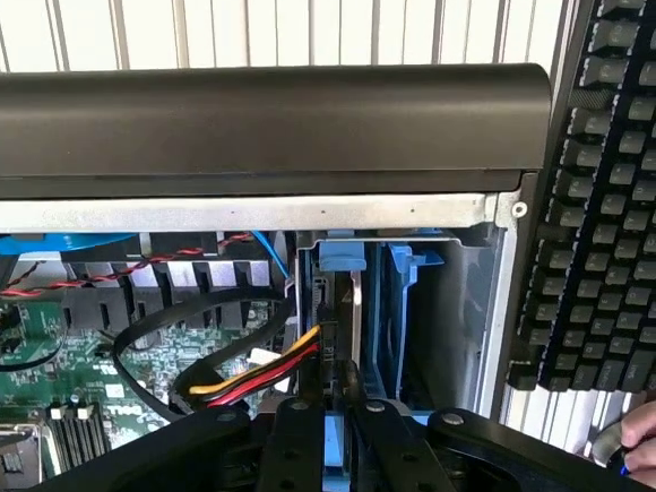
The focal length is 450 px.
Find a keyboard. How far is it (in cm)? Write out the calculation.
Position in the image: (586, 325)
Edge pixels: (581, 24), (581, 389)
Size in pixels = 389 − 24 = 365 px
Real size ≈ 24.9 cm
Distance = focal length × real size ÷ size in pixels = 450 × 24.9 ÷ 365 = 30.7 cm
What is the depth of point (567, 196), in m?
0.279
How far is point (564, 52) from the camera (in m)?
0.273
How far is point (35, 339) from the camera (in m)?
0.332
